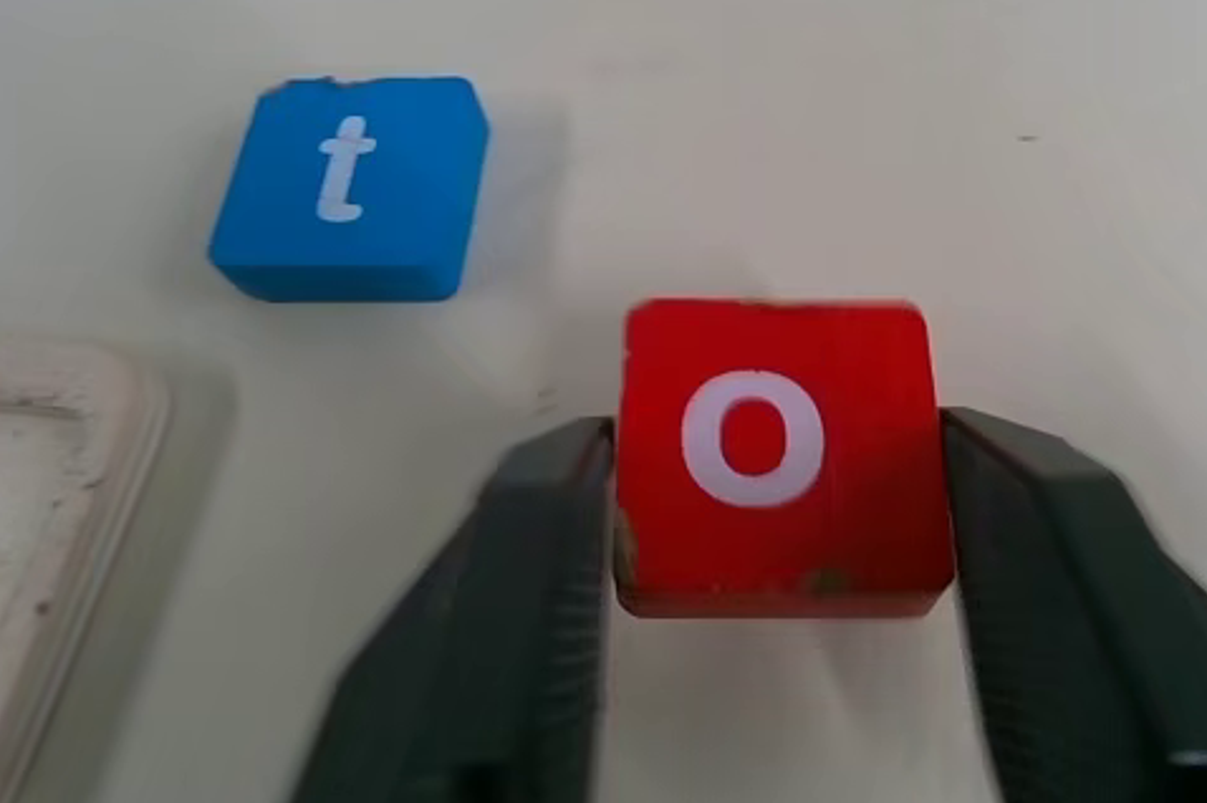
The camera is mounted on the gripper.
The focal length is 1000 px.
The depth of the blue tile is 5.3 in.
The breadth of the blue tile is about 1.3 in.
